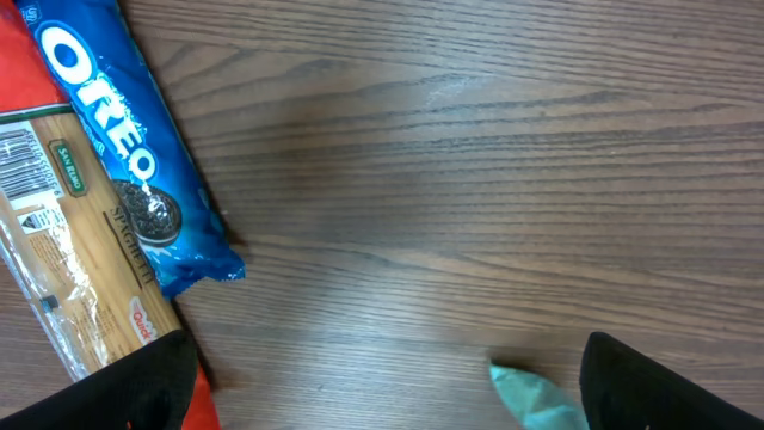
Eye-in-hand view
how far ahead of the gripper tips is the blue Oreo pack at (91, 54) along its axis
15.2 cm.
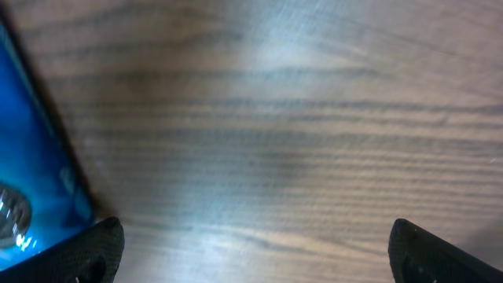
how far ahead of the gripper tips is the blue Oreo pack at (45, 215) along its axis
2.3 cm.
